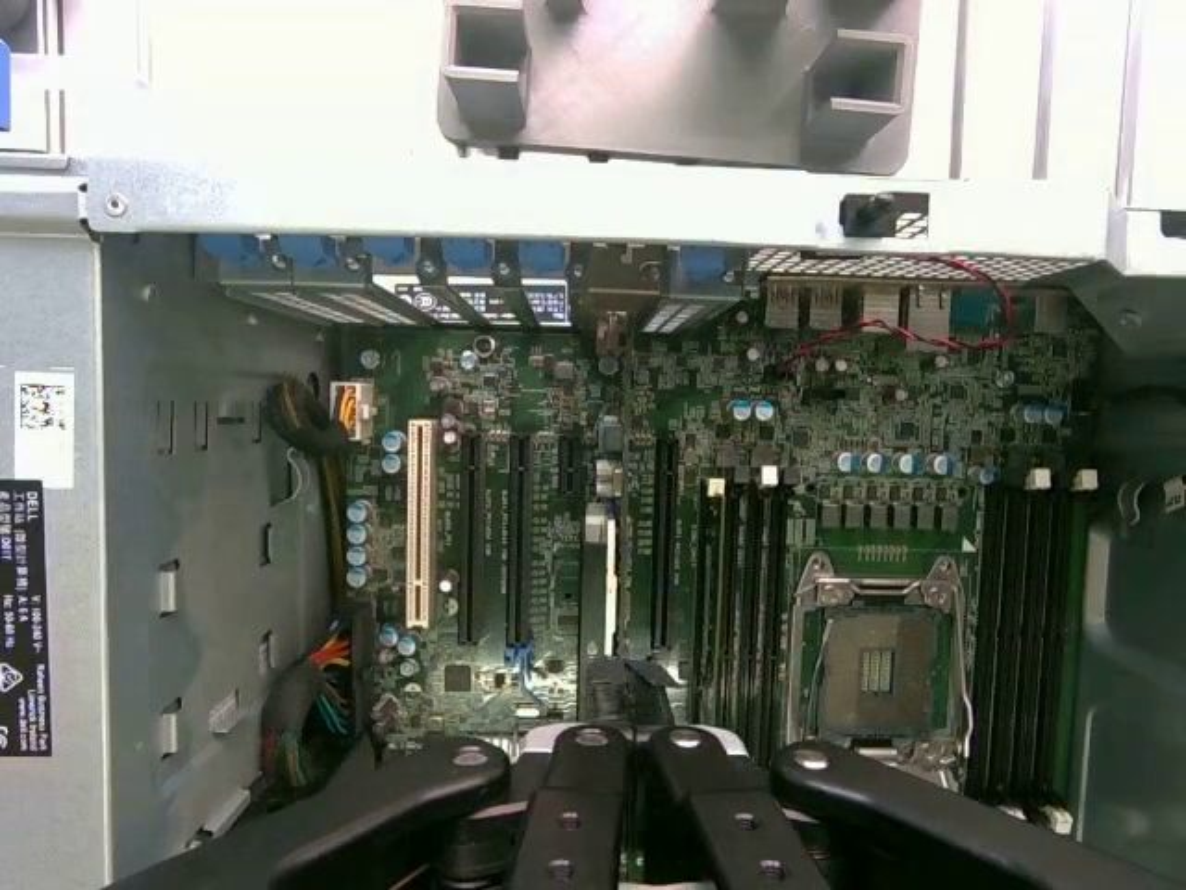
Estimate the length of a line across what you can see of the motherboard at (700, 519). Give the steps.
Real size ~ 28.0 cm
Edge pixels: (348, 502), (1002, 534)
Apparent size = sqrt((1002 - 348)**2 + (534 - 502)**2) = 655 px
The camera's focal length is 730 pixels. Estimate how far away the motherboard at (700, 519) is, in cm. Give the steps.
Distance = focal length * real size / apparent size = 730 * 28.0 / 655 = 31.2 cm
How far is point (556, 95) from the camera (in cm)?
31.7
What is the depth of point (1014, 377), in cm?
31.0
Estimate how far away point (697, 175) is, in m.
0.157
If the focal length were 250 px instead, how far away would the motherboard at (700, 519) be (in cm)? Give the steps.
Distance = focal length * real size / apparent size = 250 * 28.0 / 655 = 10.7 cm
